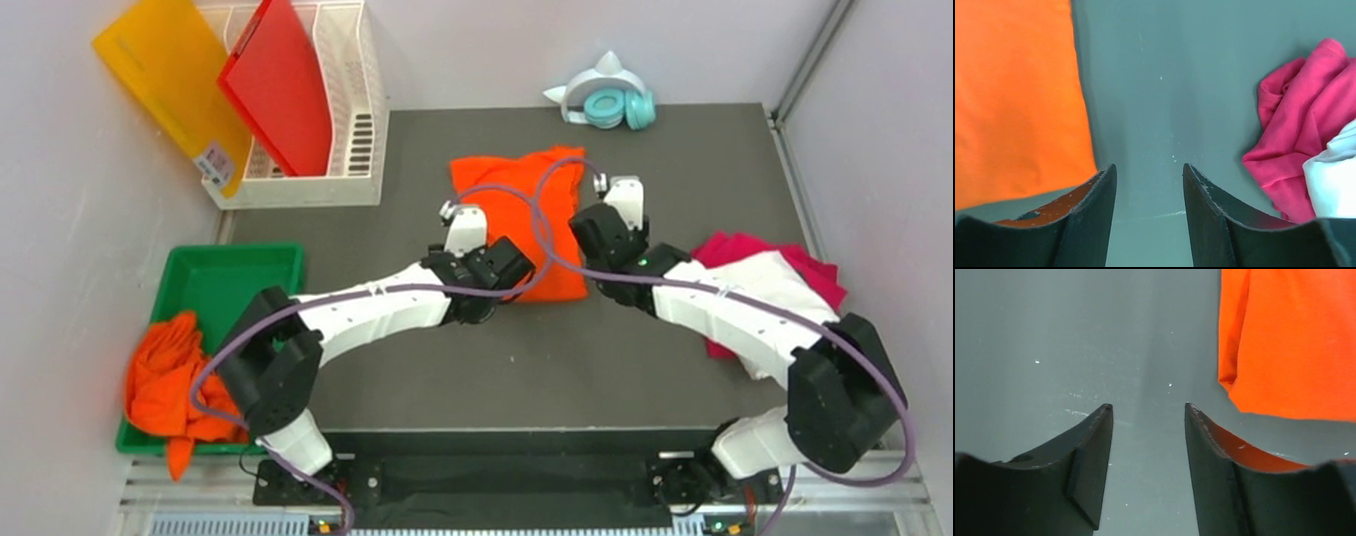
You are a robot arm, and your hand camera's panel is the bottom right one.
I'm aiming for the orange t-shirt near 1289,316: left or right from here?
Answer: right
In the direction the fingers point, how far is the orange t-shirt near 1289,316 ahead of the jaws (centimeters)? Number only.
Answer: 7.4
